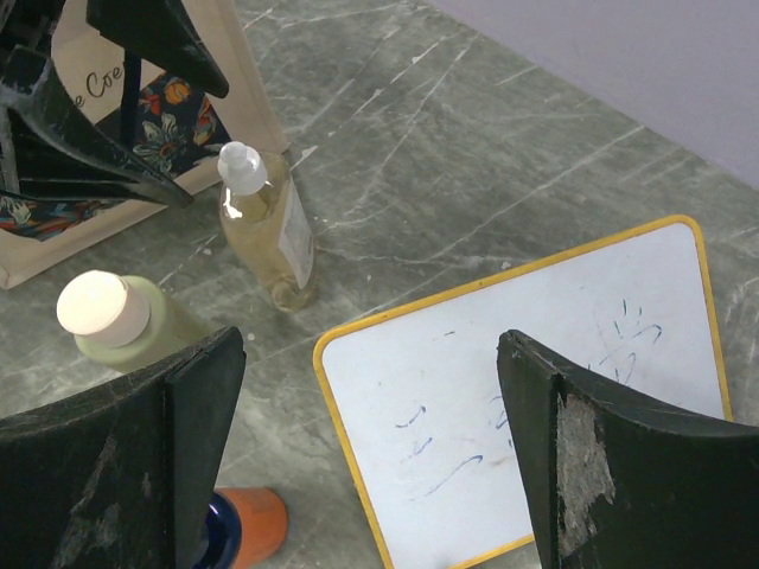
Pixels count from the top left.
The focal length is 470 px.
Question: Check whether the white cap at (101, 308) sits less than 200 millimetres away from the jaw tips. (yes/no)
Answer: No.

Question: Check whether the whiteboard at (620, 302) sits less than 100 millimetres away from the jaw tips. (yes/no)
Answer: No.

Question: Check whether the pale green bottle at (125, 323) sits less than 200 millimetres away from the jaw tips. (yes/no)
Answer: No.

